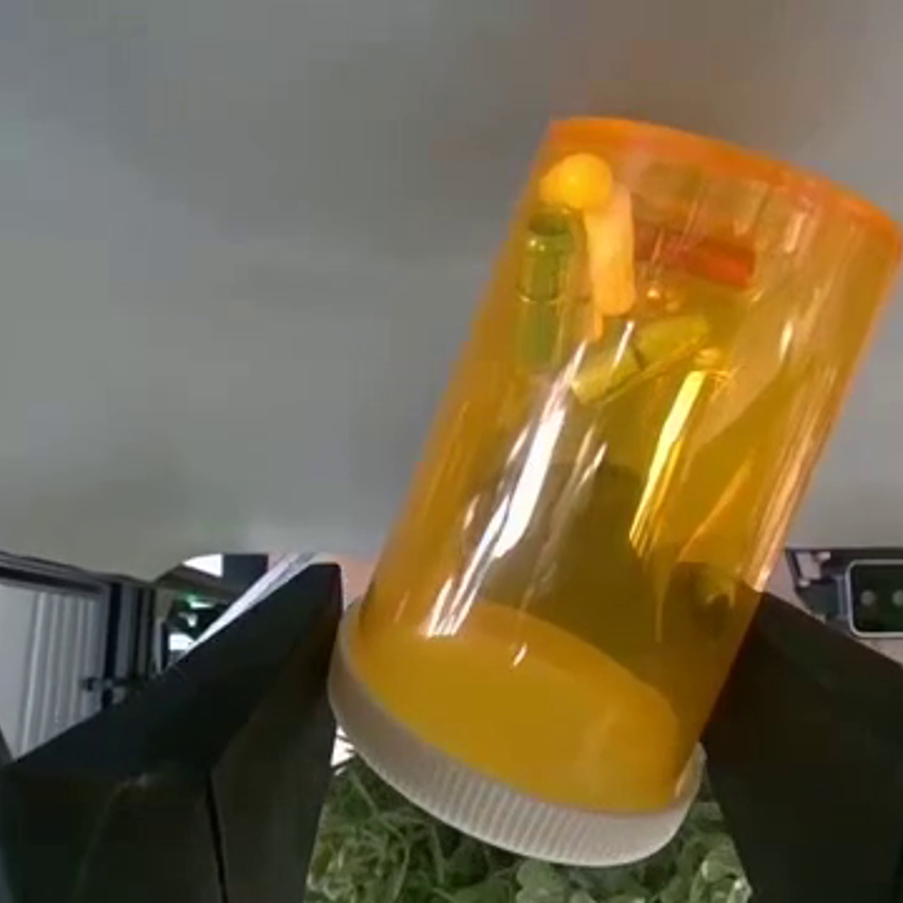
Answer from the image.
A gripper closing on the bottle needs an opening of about 37 mm.
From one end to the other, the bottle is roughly 68 mm.
